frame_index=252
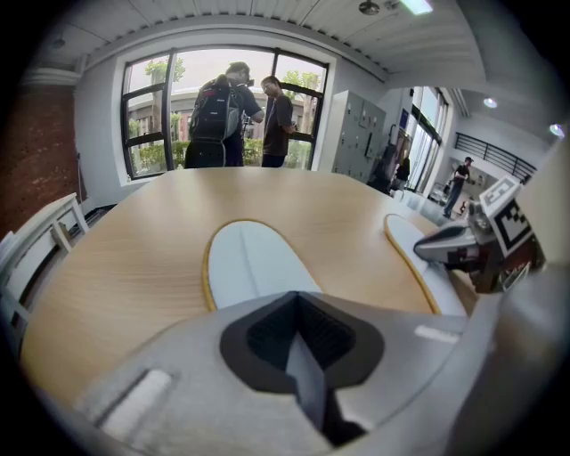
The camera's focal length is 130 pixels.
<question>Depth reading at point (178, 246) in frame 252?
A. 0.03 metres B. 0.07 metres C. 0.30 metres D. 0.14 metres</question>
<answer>D. 0.14 metres</answer>
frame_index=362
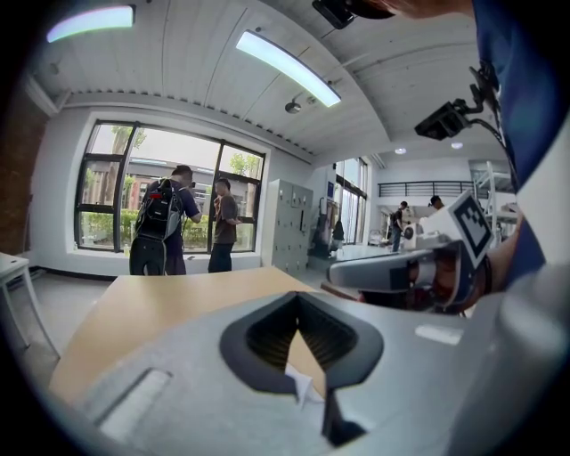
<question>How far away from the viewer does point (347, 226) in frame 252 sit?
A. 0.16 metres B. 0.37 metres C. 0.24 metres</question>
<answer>C. 0.24 metres</answer>
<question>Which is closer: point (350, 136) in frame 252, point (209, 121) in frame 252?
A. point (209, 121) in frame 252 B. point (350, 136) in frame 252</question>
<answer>A. point (209, 121) in frame 252</answer>
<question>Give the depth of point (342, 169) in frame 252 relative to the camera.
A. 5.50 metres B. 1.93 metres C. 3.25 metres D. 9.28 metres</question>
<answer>B. 1.93 metres</answer>
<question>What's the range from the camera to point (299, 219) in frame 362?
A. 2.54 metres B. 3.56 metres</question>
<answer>A. 2.54 metres</answer>
